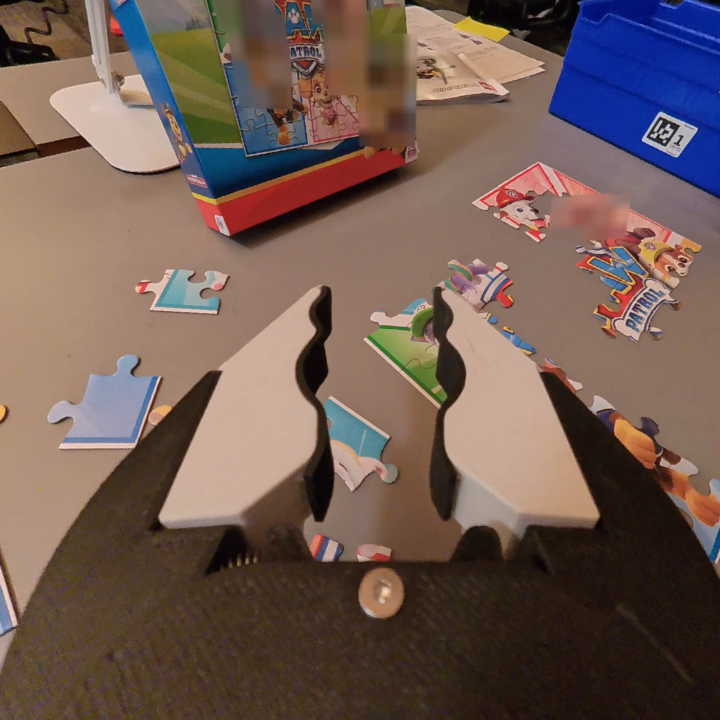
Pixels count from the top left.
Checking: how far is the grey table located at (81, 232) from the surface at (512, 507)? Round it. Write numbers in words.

Thirty-one centimetres

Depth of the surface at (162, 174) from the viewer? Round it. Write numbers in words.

Thirty centimetres

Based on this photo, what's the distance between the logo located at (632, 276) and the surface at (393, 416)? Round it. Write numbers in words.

Twenty-three centimetres

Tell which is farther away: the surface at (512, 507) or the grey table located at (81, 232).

The grey table located at (81, 232)

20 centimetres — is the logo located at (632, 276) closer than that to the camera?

No

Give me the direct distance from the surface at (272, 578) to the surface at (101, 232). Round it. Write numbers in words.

Twenty-nine centimetres

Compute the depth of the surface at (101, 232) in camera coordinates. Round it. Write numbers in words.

Twenty-six centimetres

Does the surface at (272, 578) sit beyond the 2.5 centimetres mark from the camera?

Yes

